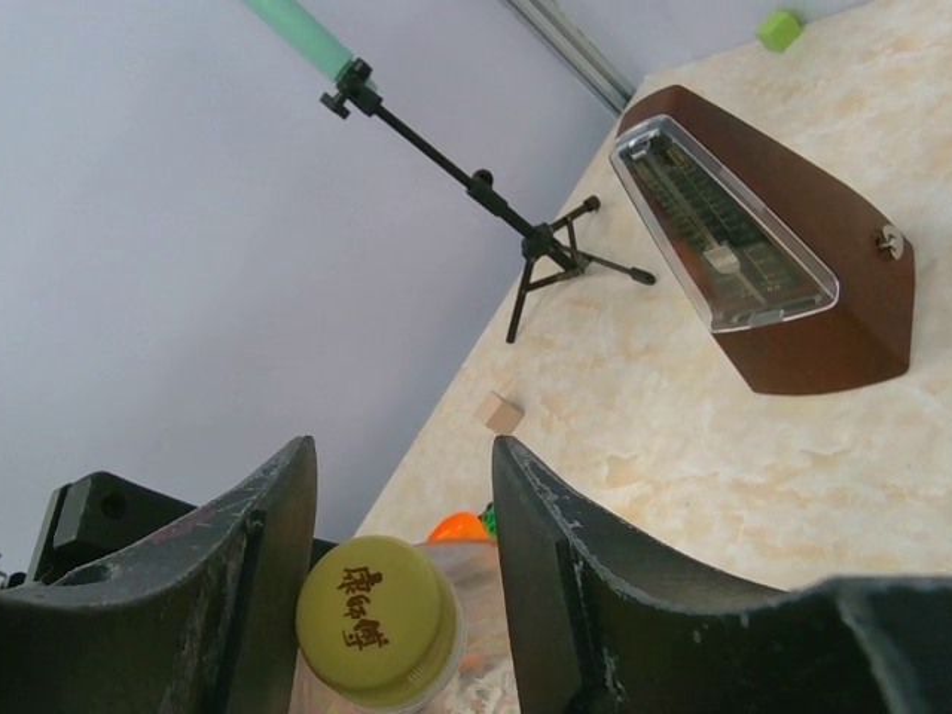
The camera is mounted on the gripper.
[request] For an observer way out past the yellow cap at 377,610 and the brown wooden metronome, facing the camera, which would be the background object, the brown wooden metronome or the yellow cap at 377,610?
[reply] the yellow cap
[request] Between the claim that the brown wooden metronome is further left than the yellow cap at 377,610 and the claim that the yellow cap at 377,610 is further left than the brown wooden metronome, which is correct, the first claim or the second claim?
[reply] the second claim
[request] To set a cup down right next to the brown wooden metronome, which side of the image should it go on, right or left?
[reply] right
[request] If a robot cleared objects in order of distance from the camera, nearest first, would the brown wooden metronome be cleared before the yellow cap at 377,610?
[reply] no
[request] If this photo were turned upside down, which would then appear higher in it: the yellow cap at 377,610 or the brown wooden metronome?
[reply] the yellow cap
[request] Discarding the one that sits lower in the picture, which of the brown wooden metronome or the yellow cap at 377,610 is kept?
[reply] the brown wooden metronome
